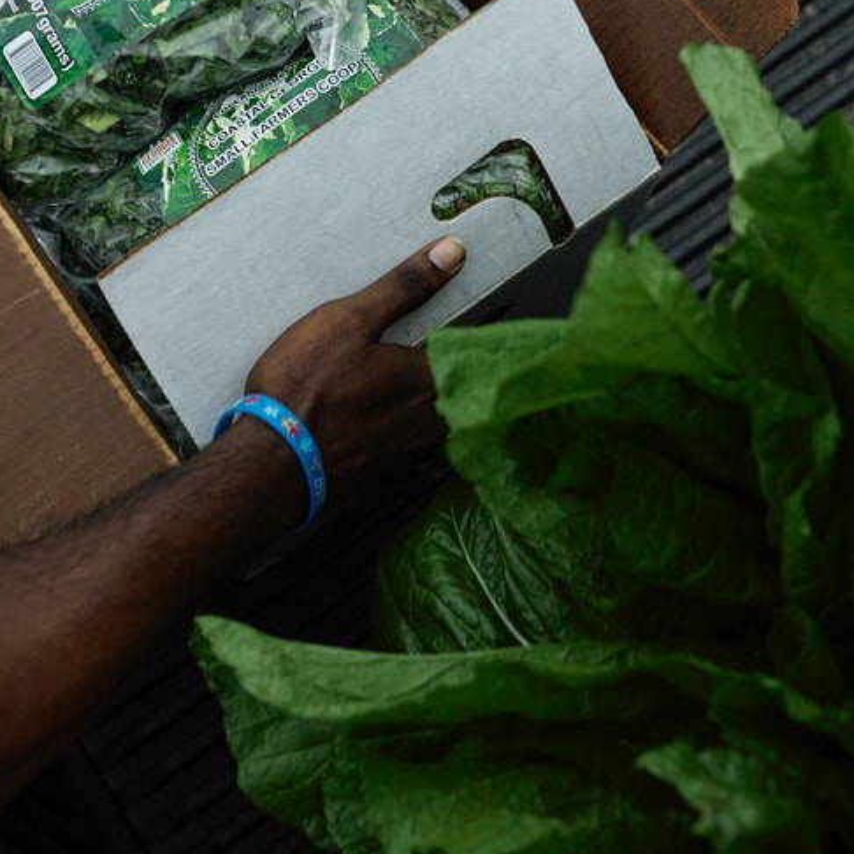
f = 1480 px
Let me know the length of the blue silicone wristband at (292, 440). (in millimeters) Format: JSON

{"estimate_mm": 64}

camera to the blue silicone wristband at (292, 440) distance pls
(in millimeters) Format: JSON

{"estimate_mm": 729}

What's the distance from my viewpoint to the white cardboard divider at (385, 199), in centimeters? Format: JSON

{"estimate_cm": 74.9}

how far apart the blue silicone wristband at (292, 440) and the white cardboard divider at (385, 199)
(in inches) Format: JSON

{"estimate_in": 5.1}

